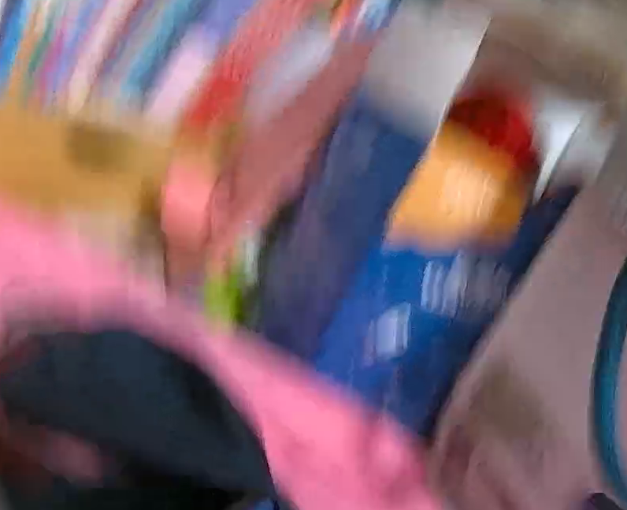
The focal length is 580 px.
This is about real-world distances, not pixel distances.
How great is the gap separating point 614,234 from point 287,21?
34.2 cm

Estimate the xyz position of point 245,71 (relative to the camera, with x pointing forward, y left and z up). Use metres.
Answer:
(0.498, 0.063, 0.159)

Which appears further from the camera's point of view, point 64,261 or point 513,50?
point 64,261

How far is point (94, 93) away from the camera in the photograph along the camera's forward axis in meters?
0.445

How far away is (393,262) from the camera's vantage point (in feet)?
0.986

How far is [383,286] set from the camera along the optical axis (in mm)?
305

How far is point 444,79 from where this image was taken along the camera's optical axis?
28.8cm

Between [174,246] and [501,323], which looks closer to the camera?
[501,323]

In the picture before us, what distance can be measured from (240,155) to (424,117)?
201 millimetres

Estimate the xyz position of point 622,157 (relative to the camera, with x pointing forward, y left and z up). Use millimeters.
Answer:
(262, -148, 53)

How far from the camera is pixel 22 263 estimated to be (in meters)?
0.355

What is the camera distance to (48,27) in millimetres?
389

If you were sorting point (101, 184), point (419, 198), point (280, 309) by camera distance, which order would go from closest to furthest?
point (419, 198) < point (280, 309) < point (101, 184)

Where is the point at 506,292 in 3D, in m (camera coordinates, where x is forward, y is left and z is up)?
(0.313, -0.105, -0.019)

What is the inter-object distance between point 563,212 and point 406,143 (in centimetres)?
9.3

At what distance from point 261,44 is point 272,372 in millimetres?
301

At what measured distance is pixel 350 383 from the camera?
319mm

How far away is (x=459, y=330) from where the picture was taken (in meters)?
0.318

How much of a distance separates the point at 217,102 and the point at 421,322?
0.292 meters

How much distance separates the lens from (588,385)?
258mm

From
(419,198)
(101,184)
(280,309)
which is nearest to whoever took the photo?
(419,198)

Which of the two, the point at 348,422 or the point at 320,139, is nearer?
the point at 348,422

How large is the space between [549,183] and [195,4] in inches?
12.64
